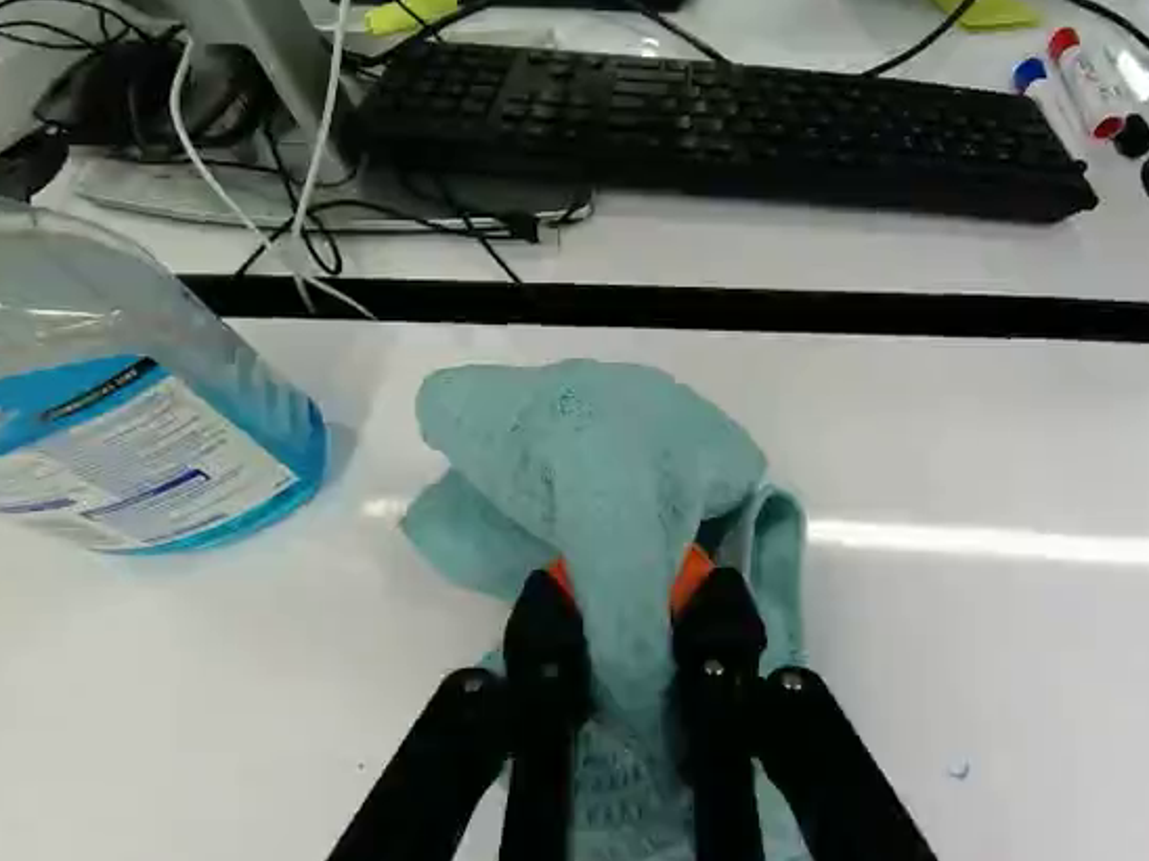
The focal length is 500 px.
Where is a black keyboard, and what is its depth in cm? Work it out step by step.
Position in the image: (577, 116)
Edge pixels: (366, 99), (1073, 160)
Apparent size = √((1073 - 366)² + (160 - 99)²) = 710 px
Physical size ≈ 43.4 cm
Distance = focal length × physical size / apparent size = 500 × 43.4 / 710 = 30.6 cm
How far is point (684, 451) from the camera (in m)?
0.141
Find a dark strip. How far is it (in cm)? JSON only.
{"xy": [695, 308], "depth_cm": 29.0}
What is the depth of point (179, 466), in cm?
18.1
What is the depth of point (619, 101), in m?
0.308
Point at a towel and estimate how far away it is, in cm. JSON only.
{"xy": [600, 466], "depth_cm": 12.4}
